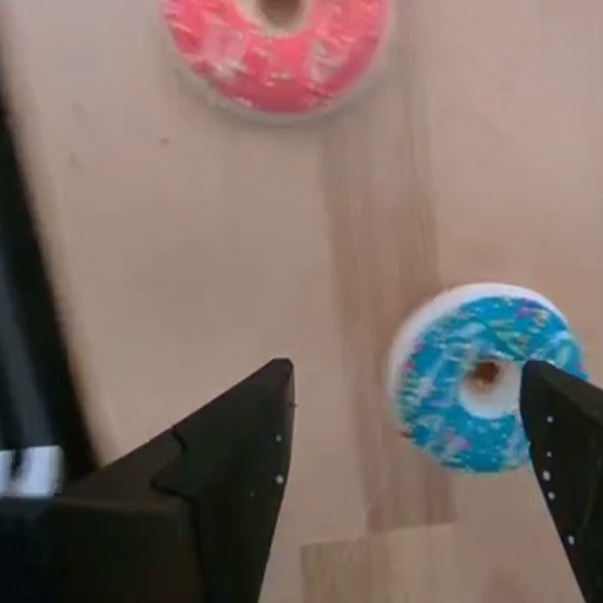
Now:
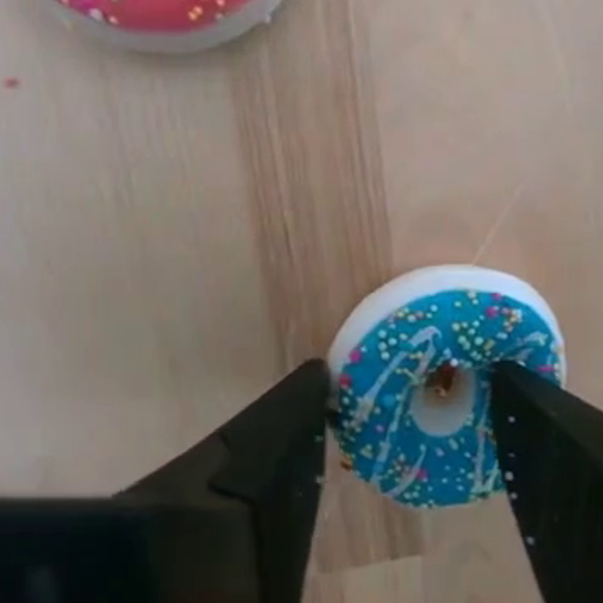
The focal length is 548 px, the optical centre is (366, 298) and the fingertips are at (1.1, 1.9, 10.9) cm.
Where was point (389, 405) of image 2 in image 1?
[444, 385]
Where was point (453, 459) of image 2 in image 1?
[491, 437]
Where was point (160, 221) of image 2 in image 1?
[261, 244]
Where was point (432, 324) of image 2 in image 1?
[477, 321]
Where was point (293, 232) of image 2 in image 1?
[362, 255]
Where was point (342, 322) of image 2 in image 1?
[397, 324]
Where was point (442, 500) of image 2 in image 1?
[478, 467]
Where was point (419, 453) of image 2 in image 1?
[465, 427]
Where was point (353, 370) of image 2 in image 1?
[416, 356]
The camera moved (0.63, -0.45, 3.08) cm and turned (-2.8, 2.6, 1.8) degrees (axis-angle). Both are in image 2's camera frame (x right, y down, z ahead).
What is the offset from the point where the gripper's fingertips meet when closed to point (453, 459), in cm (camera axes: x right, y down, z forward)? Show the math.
In image 1: (491, 437)
Lens distortion: small
With the camera's turn undone = (491, 437) rotated by (2.8, -2.6, -1.8) degrees = (468, 404)
Disparity in y = 404 - 459 = -55 px
Pixels from centre = 404 - 298 = 106 px
Depth = (focal length * move down - pixels from centre * move ahead) / disparity = (548 * (-0.45) - 106 * 3.08) / (-55) = (-246.6 - 326.48) / (-55) = -573.08 / (-55) = 10.4 cm
Right of the camera = (x - centre x) * depth / focal length = (453 - 366) * 10.4 / 548 = 1.7 cm
Down from the camera = (y - centre y) * depth / focal length = (459 - 298) * 10.4 / 548 = 3.1 cm
From the fingertips = (right, down, depth) - fingertips = (1.7, 3.1, 10.4) - (1.1, 1.9, 10.9) = (0.6, 1.2, -0.5) cm
Between the fingers? yes
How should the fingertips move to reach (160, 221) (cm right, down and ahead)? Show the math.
In image 1: (261, 244)
Lens distortion: small
With the camera's turn undone = (261, 244) rotated by (2.8, -2.6, -1.8) degrees = (232, 220)
Disparity in x = 232 - 160 = 72 px
Pixels from centre = 232 - 366 = -134 px
Depth = (focal length * move right - pixels from centre * move ahead) / disparity = (548 * 0.63 - (-134) * 3.08) / 72 = (345.24 - (-412.72)) / 72 = 757.96 / 72 = 10.5 cm
Right of the camera = (x - centre x) * depth / focal length = (160 - 366) * 10.5 / 548 = -3.9 cm
Down from the camera = (y - centre y) * depth / focal length = (221 - 298) * 10.5 / 548 = -1.5 cm
From the fingertips = (right, down, depth) - fingertips = (-3.9, -1.5, 10.5) - (1.1, 1.9, 10.9) = (-5.0, -3.4, -0.4) cm
Between the fingers? no
